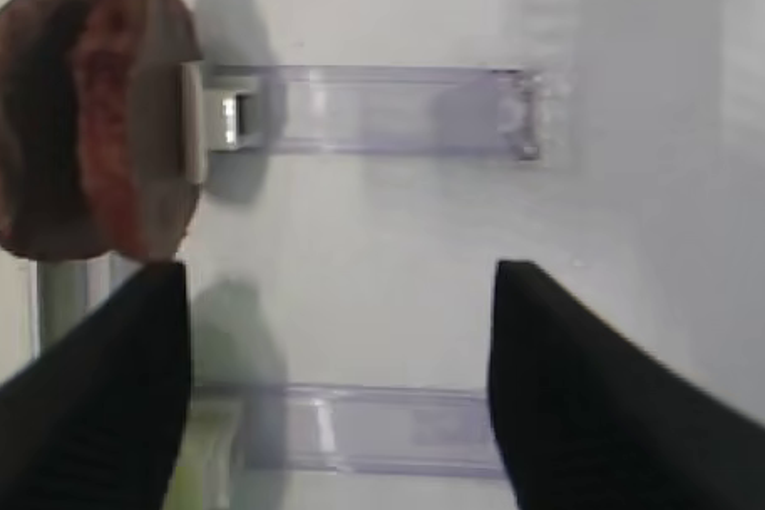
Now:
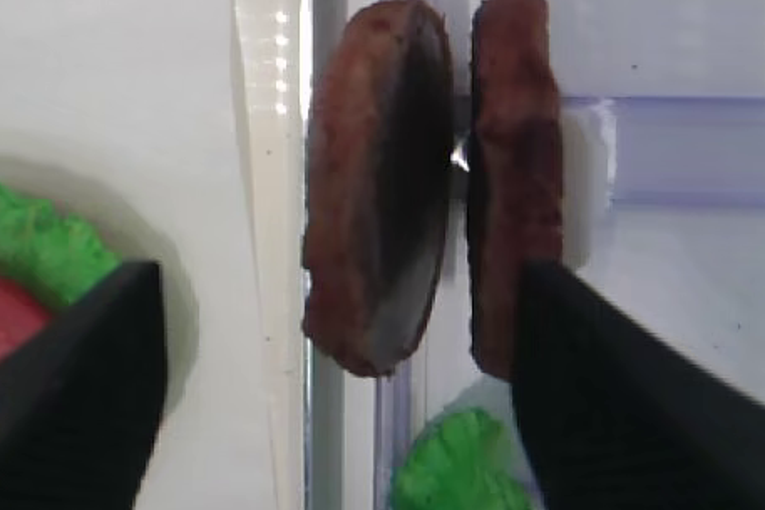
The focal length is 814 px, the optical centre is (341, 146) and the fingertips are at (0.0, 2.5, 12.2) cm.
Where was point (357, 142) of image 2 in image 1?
out of view
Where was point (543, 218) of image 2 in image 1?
[107, 119]
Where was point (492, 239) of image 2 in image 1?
[82, 140]
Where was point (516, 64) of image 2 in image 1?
[105, 16]
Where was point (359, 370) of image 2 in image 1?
[11, 248]
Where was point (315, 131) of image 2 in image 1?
out of view
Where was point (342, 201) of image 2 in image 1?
out of view
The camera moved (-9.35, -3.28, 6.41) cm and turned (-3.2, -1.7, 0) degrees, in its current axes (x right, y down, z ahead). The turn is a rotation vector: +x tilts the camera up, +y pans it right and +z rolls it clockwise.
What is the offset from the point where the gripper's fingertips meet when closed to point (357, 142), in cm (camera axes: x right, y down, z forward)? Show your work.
In image 1: out of view, so can't triangulate
Estimated depth ≈ 16.4 cm
Right of the camera = (x - centre x) * depth / focal length = (357 - 341) * 16.4 / 814 = 0.3 cm
Down from the camera = (y - centre y) * depth / focal length = (142 - 146) * 16.4 / 814 = -0.1 cm
From the fingertips = (right, down, depth) - fingertips = (0.3, -0.1, 16.4) - (0.0, 2.5, 12.2) = (0.3, -2.6, 4.2) cm
Would the fingertips close on that exact spot? no
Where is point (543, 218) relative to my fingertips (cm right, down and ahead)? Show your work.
In image 1: (107, 119)
Lens distortion: small
Without the rotation = (107, 119) rotated by (3.2, 1.7, 0) degrees = (132, 74)
Disparity in x = 132 - 543 = -411 px
Pixels from centre = 132 - 341 = -209 px
Depth = (focal length * move right - pixels from centre * move ahead) / disparity = (814 * (-9.35) - (-209) * 6.41) / (-411) = (-7610.9 - (-1339.69)) / (-411) = -6271.21 / (-411) = 15.3 cm
Right of the camera = (x - centre x) * depth / focal length = (543 - 341) * 15.3 / 814 = 3.8 cm
Down from the camera = (y - centre y) * depth / focal length = (218 - 146) * 15.3 / 814 = 1.4 cm
From the fingertips = (right, down, depth) - fingertips = (3.8, 1.4, 15.3) - (0.0, 2.5, 12.2) = (3.8, -1.1, 3.1) cm
Would the fingertips close on that exact spot? no
